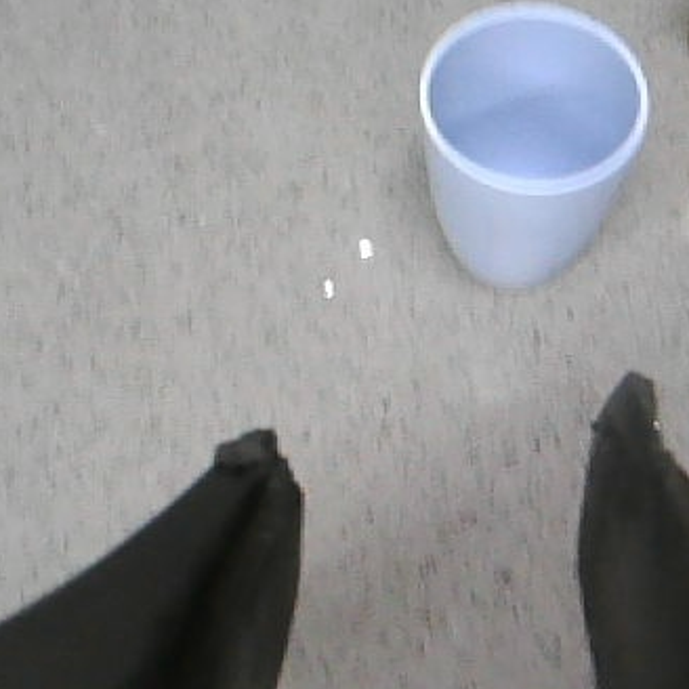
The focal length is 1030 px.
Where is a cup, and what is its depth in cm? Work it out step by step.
Position in the image: (532, 93)
Edges: (523, 2), (553, 276)
Span in pixels = sqrt((553 - 523)^2 + (276 - 2)^2) = 276 px
Real span ≈ 10.9 cm
Depth = focal length * real span / span in pixels = 1030 * 10.9 / 276 = 40.7 cm
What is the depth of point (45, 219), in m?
0.445
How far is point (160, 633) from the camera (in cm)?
7.6
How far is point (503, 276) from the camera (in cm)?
41.3
